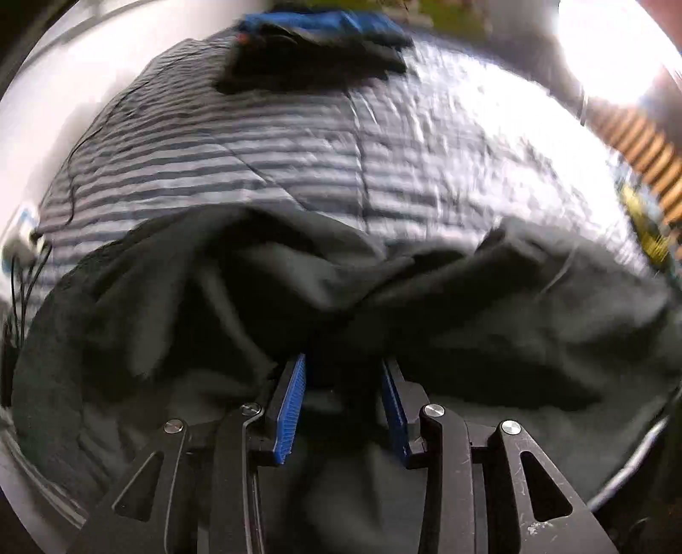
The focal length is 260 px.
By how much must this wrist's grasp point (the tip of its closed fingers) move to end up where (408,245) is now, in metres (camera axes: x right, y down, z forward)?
(0.045, -0.065, 0.040)

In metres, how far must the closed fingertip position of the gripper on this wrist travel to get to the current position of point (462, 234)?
0.13

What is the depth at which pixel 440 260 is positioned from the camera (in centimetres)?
12.4

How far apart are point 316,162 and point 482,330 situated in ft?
0.56

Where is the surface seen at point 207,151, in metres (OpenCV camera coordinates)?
(-0.123, -0.128, 0.194)

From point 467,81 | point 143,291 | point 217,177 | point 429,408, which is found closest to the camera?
point 429,408

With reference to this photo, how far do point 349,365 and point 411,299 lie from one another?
4.1 centimetres

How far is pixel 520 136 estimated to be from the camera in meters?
0.26

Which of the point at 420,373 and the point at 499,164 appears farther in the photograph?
the point at 499,164

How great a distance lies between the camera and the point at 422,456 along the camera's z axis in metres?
0.06

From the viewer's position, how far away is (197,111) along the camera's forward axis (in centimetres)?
22.0

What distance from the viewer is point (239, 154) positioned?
192 mm

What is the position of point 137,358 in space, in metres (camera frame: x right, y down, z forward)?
(-0.101, 0.034, 0.099)

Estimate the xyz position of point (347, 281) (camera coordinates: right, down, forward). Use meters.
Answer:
(0.003, -0.004, 0.121)

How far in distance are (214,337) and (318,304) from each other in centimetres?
5.3

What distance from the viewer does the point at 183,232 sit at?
112mm

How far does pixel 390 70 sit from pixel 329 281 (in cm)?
29.2

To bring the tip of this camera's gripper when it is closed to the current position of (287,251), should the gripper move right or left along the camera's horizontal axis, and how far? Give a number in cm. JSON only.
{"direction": "left", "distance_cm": 2.5}

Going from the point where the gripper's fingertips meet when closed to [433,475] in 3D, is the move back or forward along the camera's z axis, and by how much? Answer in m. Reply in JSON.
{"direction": "back", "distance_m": 0.078}

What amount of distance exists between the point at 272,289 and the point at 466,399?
0.11 meters

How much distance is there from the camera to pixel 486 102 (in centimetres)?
29.1

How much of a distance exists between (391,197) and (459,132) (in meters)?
0.15

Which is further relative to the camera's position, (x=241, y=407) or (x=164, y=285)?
(x=164, y=285)

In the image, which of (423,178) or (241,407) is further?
(423,178)

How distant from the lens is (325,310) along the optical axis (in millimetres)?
114

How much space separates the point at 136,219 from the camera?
16.2cm

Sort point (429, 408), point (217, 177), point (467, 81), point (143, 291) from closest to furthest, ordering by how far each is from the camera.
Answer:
point (429, 408), point (143, 291), point (217, 177), point (467, 81)
